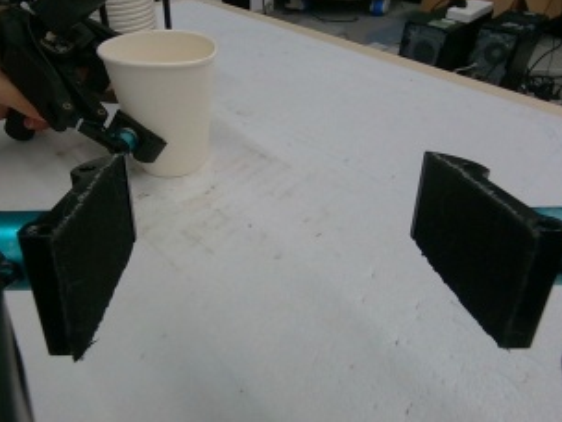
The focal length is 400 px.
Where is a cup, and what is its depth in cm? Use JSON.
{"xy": [161, 76], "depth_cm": 24.7}
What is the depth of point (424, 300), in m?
0.219
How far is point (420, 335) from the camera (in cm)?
20.3
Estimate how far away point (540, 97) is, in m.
1.658
